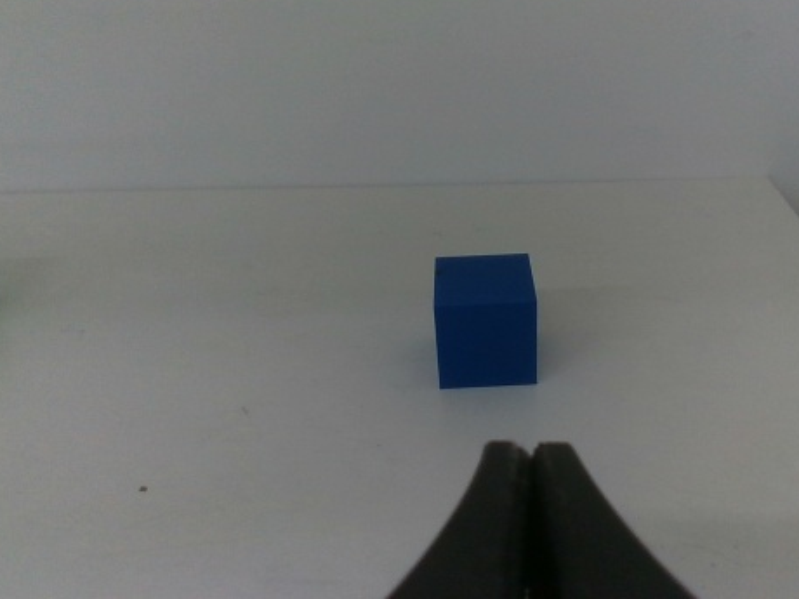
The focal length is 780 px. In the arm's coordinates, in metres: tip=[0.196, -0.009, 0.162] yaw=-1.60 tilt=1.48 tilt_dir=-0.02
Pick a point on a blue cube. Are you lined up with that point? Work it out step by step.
Blue cube: pixel (485, 318)
Going straight down, the gripper lands: below the image
Gap right in the image: about -0.012 m
Gap up in the image: about 0.245 m
Image right, in the arm's axes = (cos(yaw), sin(yaw)) = (cos(-1.60), sin(-1.60)) = (-0.029, -1.000)
Image up, in the arm's axes = (-sin(yaw), cos(yaw)) = (1.000, -0.029)
Move = gap right * image right + gap up * image up = -0.012 * (-0.029, -1.000) + 0.245 * (1.000, -0.029) = (0.245, 0.005) m
Target = tip + move = (0.196, -0.009) + (0.245, 0.005) = (0.441, -0.004) m
Distance to move = sqrt(0.245^2 + 0.005^2) = 0.245 m
Lined up (within 0.02 m)? 0.245 >= 0.02, so no
